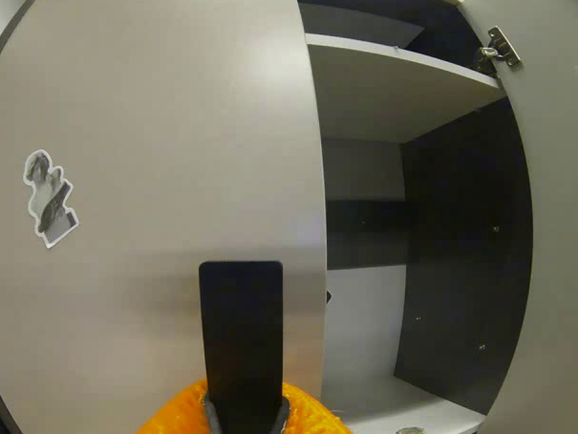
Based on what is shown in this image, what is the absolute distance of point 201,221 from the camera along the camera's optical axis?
0.16 metres

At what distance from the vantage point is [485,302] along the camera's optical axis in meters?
0.29

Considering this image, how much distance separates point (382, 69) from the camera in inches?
9.78

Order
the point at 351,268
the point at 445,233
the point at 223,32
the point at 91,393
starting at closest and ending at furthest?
the point at 91,393, the point at 223,32, the point at 445,233, the point at 351,268

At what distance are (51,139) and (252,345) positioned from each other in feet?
0.58

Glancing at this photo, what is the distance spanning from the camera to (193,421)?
0.275ft

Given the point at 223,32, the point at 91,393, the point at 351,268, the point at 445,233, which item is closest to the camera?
the point at 91,393

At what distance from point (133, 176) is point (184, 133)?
40 mm

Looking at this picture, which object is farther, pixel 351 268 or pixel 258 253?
pixel 351 268

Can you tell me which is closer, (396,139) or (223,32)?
(223,32)

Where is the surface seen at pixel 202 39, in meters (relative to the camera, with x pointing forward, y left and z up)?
(0.170, 0.053, 0.140)

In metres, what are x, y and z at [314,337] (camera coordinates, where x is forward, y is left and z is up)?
(0.167, -0.017, -0.080)

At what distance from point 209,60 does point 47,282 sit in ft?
0.61

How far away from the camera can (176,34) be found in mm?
167

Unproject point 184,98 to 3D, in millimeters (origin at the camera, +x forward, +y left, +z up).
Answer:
(164, 60, 82)

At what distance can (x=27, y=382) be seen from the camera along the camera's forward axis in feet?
0.40

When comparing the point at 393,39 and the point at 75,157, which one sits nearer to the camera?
the point at 75,157

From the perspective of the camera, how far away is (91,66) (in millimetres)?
151

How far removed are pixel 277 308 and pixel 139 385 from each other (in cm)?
12.3

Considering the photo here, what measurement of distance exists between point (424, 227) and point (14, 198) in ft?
1.59

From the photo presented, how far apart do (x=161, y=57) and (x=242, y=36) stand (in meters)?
0.06

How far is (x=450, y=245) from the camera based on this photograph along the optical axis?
0.37 m

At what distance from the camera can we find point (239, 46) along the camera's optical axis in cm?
17.6
